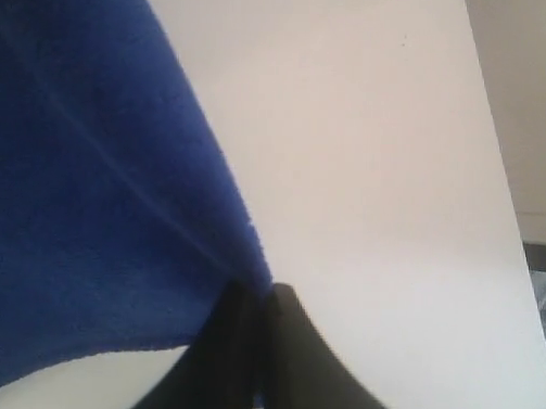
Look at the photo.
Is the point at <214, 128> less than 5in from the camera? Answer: No.
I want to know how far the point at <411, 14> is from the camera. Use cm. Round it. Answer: 40
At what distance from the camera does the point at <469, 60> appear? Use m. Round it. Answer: 0.45
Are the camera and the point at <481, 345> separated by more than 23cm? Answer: Yes.
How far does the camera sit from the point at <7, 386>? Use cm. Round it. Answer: 22
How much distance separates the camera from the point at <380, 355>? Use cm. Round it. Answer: 38
